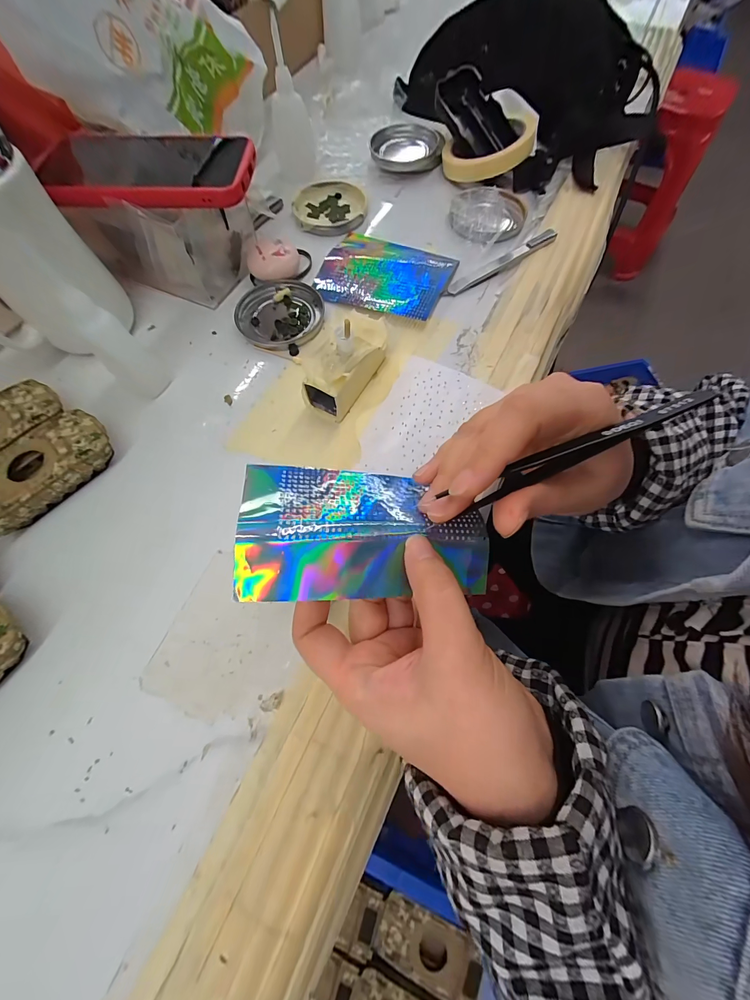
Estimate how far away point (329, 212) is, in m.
0.367
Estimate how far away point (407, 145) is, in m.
0.395
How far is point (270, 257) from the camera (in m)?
0.315
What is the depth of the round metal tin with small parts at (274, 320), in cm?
31.3
